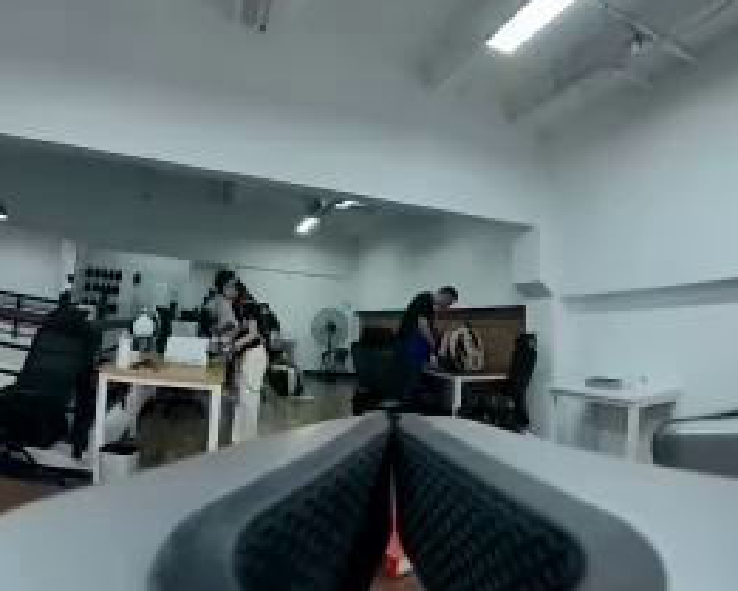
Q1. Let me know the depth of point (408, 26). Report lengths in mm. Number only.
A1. 2803

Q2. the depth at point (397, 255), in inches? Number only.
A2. 221.3

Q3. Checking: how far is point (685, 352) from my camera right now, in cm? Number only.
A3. 254.7

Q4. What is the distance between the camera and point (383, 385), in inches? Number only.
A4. 144.3

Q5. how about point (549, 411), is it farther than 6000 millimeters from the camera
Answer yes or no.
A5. no

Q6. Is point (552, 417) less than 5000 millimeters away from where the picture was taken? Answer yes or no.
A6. yes

